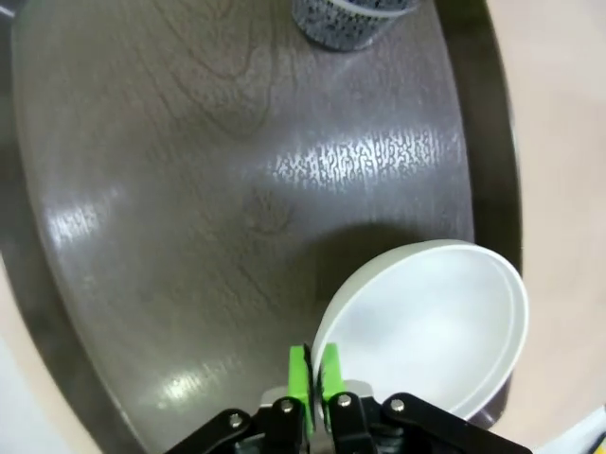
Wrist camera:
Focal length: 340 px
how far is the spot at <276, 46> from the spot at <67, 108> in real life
Roughly 0.112 metres.

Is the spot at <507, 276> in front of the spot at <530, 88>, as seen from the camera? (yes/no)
Yes.

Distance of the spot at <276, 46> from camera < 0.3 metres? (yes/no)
Yes.

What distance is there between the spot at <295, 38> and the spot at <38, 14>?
0.147 metres or so.

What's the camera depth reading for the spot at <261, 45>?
Somewhere near 0.152 metres.

